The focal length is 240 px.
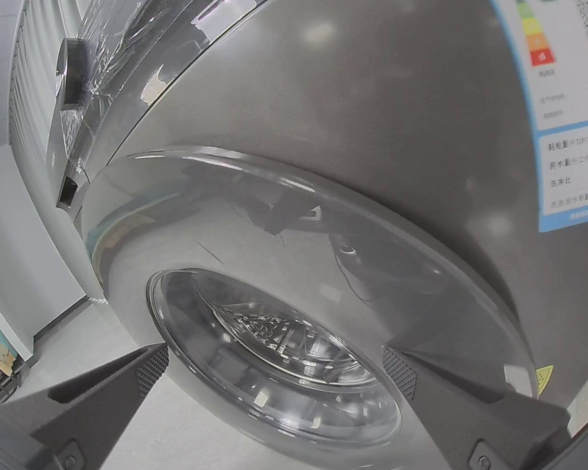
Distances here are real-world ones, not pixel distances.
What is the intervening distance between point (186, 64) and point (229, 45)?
22 mm

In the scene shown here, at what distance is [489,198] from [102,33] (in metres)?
0.197

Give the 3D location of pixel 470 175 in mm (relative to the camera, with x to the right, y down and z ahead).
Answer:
(57, -19, 66)

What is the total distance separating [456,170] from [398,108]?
2.7 cm

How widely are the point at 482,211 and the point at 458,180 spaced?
14 mm

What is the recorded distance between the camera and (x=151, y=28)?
0.071 metres

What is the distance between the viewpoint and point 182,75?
8.1 cm

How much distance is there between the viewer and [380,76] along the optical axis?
0.205 feet

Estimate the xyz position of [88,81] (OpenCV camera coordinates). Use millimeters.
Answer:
(-124, -94, 95)

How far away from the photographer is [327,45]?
0.062 metres

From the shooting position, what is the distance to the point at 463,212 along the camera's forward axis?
0.236 ft

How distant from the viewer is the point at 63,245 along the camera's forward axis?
0.874ft

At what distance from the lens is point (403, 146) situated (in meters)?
0.070

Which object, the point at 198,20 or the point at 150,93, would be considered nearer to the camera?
the point at 198,20

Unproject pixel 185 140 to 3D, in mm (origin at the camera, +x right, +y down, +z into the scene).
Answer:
(-49, -44, 98)

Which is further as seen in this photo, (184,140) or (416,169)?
(184,140)

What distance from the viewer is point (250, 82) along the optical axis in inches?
2.99

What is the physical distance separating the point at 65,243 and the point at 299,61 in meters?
0.387

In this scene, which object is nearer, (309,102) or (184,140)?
(309,102)

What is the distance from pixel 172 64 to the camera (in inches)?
3.14

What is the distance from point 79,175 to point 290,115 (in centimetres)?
19.0
